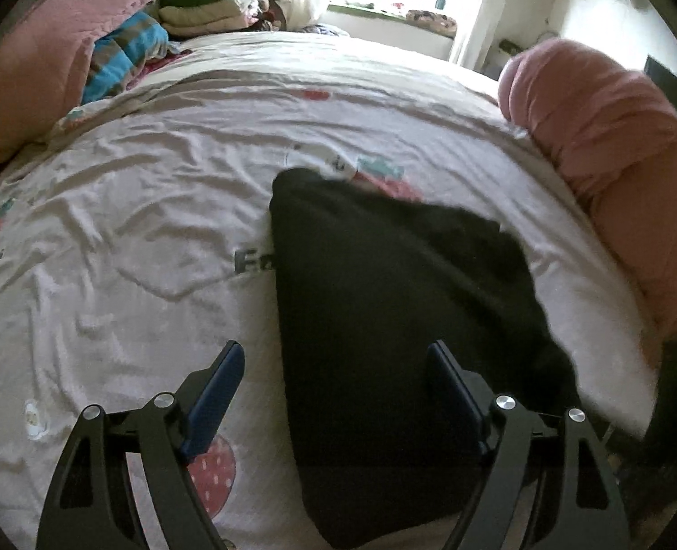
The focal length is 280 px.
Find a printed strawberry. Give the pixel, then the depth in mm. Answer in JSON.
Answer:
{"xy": [211, 474], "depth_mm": 115}

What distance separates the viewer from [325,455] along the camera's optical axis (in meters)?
0.11

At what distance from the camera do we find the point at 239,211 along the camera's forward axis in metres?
0.23

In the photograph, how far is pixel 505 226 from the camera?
0.29 m

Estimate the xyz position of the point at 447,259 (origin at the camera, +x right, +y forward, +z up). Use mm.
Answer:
(78, 189, 11)

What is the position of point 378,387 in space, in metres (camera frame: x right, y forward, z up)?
(0.019, 0.123, -0.053)

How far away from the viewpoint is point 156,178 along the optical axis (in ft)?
0.79

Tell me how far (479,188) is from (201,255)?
0.34 meters

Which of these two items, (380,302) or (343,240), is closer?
(380,302)

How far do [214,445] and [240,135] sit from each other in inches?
12.94

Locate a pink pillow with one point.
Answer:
(28, 77)

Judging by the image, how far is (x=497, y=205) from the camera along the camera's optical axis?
31.2 cm

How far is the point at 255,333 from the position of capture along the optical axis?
0.574 feet

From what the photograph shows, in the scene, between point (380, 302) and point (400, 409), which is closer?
point (400, 409)

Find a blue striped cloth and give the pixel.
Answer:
[122, 52]

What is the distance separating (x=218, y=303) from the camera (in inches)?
7.20

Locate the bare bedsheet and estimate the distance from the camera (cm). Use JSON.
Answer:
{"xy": [132, 239], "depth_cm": 19.7}

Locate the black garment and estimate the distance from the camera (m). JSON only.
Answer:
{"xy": [379, 325], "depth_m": 0.144}

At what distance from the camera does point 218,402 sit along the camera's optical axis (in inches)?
3.36

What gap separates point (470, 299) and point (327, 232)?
105mm

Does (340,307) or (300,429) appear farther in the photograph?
(340,307)

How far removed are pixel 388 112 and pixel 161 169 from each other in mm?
362

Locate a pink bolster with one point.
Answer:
(603, 137)
